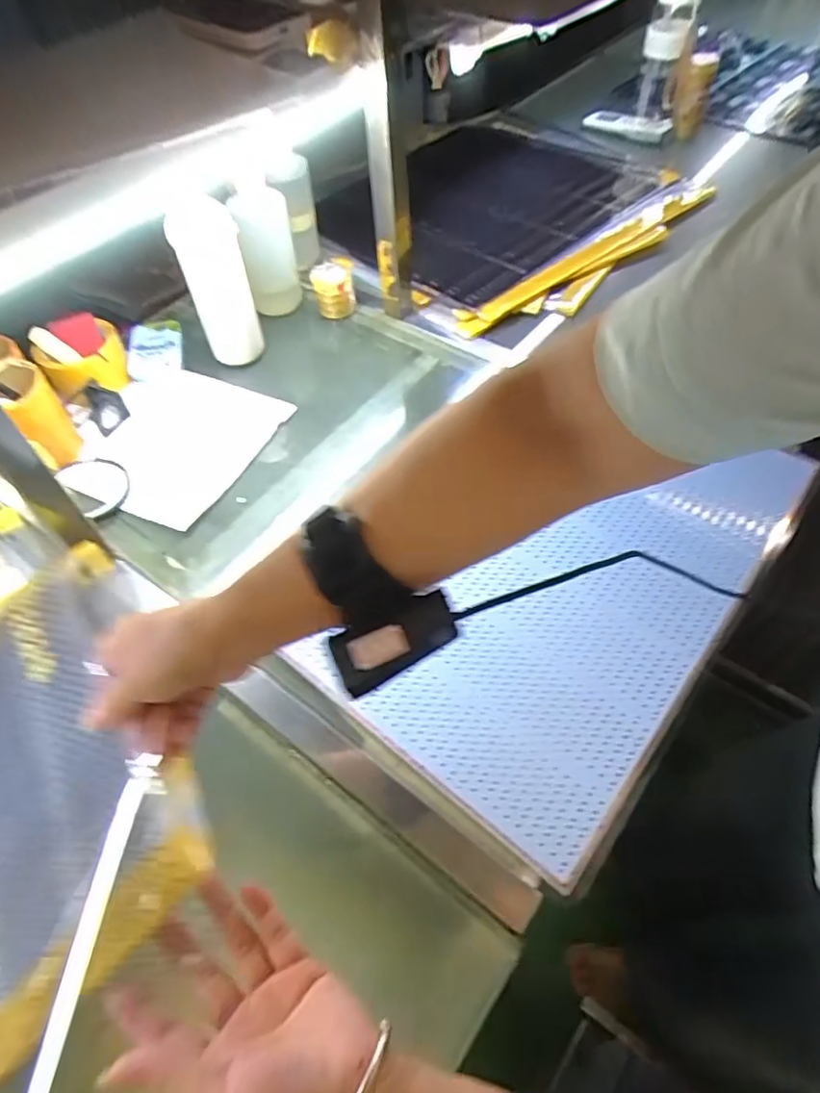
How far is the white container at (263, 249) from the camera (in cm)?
78.0
